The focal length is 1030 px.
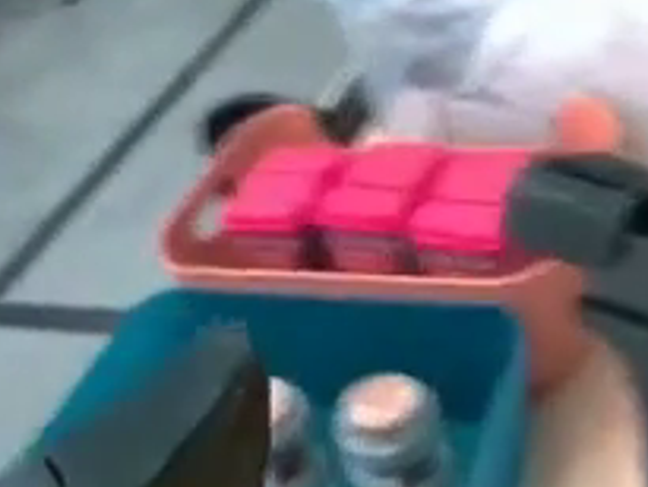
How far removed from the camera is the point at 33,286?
2.495 metres

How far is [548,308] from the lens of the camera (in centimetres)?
44.1

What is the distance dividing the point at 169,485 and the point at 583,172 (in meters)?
0.200

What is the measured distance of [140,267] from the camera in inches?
94.96

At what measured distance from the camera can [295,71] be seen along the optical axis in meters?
3.046

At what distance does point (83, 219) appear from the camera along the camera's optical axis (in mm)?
2687

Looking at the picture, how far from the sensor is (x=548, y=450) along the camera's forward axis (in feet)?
1.483

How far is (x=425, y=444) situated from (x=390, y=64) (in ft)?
0.835

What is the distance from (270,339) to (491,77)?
0.627 feet

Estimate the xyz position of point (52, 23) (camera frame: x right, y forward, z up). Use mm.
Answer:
(-1038, 4012, 853)

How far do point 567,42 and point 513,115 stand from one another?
0.185 ft

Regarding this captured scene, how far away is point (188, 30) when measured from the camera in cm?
356.1

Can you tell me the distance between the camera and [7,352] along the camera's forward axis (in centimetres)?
229.2

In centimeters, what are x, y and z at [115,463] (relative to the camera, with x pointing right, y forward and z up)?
(-1.5, 7.5, -1.5)

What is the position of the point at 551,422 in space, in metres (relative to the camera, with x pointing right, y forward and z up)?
(0.105, 0.465, -0.081)

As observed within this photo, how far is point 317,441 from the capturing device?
19.35 inches

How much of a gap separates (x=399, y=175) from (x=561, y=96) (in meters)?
0.111
